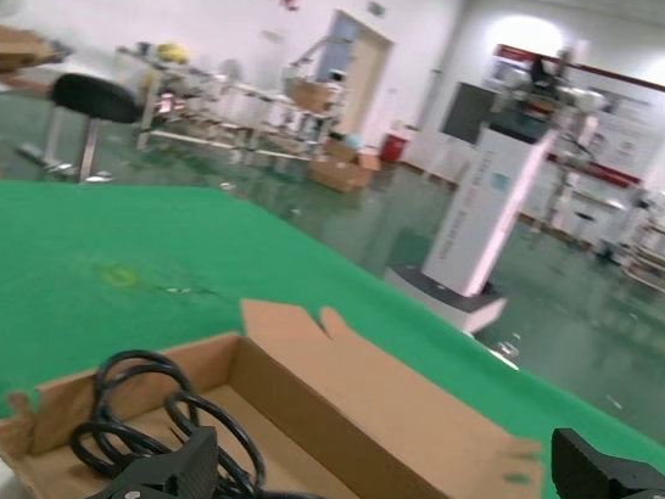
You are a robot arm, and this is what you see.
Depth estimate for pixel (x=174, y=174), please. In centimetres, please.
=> Around 394.6 cm.
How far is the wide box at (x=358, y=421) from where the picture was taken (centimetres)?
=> Around 39.2 cm.
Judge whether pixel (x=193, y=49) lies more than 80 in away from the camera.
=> Yes.
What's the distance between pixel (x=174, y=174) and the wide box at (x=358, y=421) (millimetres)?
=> Around 3864 mm.
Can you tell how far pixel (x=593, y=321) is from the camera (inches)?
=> Around 145.4 in.
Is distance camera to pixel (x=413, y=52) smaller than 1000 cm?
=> Yes.
